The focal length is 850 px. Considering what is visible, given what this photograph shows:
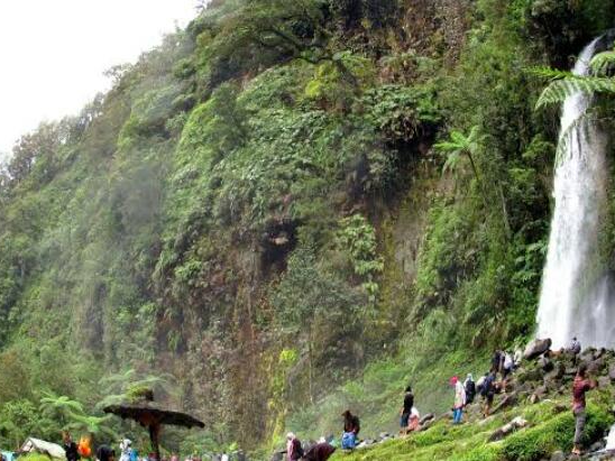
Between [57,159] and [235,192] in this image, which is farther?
[57,159]

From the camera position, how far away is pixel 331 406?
24.7m

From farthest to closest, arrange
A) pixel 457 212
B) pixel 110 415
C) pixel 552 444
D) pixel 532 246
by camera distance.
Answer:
pixel 110 415, pixel 457 212, pixel 532 246, pixel 552 444

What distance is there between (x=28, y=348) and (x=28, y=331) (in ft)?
21.3

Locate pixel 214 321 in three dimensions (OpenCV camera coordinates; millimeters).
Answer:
(-3462, 3398, 31600)

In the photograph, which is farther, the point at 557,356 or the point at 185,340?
the point at 185,340

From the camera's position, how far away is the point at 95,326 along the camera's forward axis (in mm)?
38733

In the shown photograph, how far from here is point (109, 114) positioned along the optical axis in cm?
4825

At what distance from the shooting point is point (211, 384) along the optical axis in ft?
100

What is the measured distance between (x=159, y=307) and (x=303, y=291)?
9.35 m

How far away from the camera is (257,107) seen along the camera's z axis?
115 feet

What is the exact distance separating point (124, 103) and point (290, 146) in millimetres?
19742

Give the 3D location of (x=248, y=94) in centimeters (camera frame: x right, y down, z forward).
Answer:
(-251, -578, 3604)

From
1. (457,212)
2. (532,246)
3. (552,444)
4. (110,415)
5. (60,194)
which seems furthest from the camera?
(60,194)

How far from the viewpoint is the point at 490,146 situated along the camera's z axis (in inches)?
913

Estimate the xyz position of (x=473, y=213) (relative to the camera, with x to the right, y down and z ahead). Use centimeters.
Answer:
(475, -48, 2451)

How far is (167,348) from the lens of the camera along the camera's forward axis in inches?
1334

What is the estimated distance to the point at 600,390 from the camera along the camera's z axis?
13.0 meters

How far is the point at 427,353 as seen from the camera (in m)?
23.6

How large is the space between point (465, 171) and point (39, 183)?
3880 cm

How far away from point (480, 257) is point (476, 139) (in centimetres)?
332

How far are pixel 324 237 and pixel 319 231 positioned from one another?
0.99 ft

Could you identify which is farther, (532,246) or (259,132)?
(259,132)
